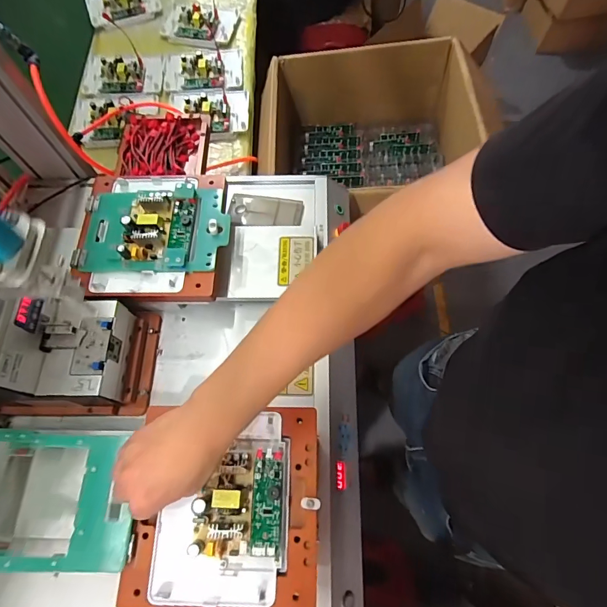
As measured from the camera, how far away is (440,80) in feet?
3.172

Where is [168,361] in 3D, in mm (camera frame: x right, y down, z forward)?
(-189, 81, 541)

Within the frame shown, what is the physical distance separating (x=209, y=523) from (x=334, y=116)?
3.263 feet

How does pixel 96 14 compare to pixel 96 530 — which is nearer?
pixel 96 530

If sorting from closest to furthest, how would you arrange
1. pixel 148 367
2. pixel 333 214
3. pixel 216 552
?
pixel 216 552 → pixel 148 367 → pixel 333 214

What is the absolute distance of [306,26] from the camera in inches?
59.77

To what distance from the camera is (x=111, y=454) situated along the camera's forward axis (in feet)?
1.386

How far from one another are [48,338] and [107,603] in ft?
1.043

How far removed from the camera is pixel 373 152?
1.016 metres

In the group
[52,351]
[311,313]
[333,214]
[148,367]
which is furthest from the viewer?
[333,214]

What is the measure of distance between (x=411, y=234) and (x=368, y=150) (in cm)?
81.2

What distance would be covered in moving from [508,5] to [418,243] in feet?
8.797

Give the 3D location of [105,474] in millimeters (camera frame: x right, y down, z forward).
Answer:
(-213, 184, 413)

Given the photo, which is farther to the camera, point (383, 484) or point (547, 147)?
point (383, 484)

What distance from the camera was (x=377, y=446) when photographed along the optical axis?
137.9 cm

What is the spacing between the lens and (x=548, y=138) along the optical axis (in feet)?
0.695

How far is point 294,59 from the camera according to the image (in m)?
0.914

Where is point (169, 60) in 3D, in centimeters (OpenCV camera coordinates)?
(-32.7, -58.8, 95.9)

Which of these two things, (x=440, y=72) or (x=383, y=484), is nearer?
(x=440, y=72)

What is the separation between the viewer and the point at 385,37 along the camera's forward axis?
152.1cm

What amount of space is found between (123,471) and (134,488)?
2.1 cm

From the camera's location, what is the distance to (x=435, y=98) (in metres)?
1.007

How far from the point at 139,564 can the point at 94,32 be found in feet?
4.032
